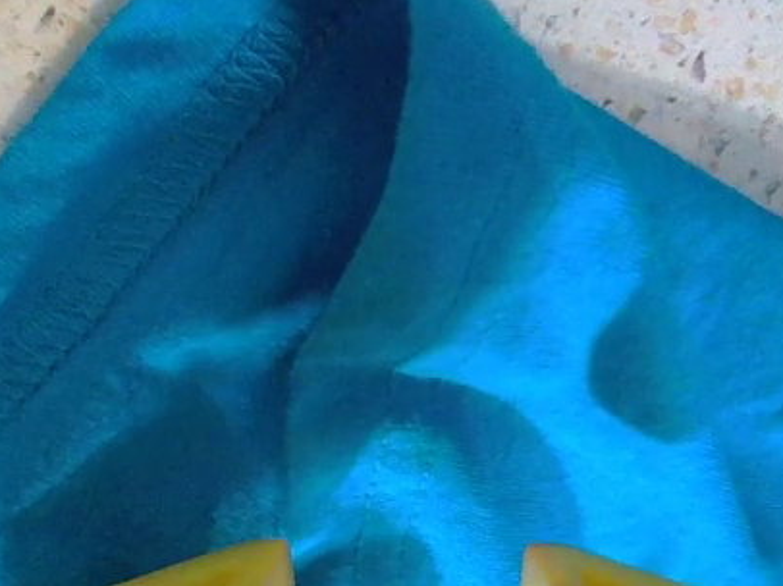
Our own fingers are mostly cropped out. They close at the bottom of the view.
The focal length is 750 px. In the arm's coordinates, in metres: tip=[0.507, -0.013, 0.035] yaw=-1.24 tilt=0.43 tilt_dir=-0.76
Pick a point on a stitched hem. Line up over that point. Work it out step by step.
Stitched hem: at (29, 328)
Spot straight below the gripper: (379, 543)
Error right in the image ≈ -0.040 m
Error up in the image ≈ 0.033 m
Image right, in the arm's axes = (cos(yaw), sin(yaw)) = (cos(-1.24), sin(-1.24)) = (0.325, -0.946)
Image up, in the arm's axes = (-sin(yaw), cos(yaw)) = (0.946, 0.325)
Move = error right * image right + error up * image up = -0.040 * (0.325, -0.946) + 0.033 * (0.946, 0.325) = (0.018, 0.049) m
Target = tip + move = (0.507, -0.013) + (0.018, 0.049) = (0.525, 0.036) m
Distance to move = sqrt(0.018^2 + 0.049^2) = 0.052 m
Lined up to begin with (within 0.02 m)? 0.052 >= 0.02, so no
